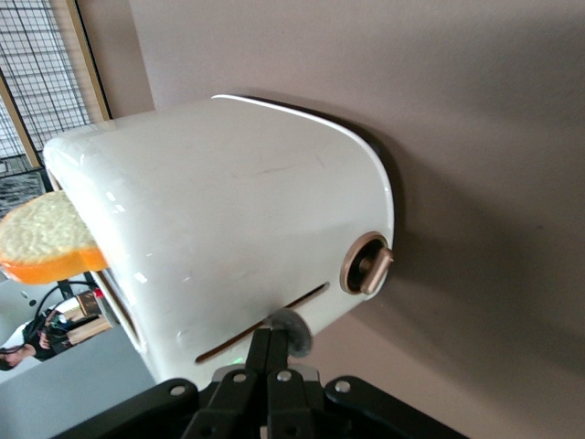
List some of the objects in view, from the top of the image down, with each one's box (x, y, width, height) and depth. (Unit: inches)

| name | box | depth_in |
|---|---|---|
| white toaster | [44, 95, 350, 293] | 5.9 |
| bread slice | [0, 191, 107, 93] | 7.8 |

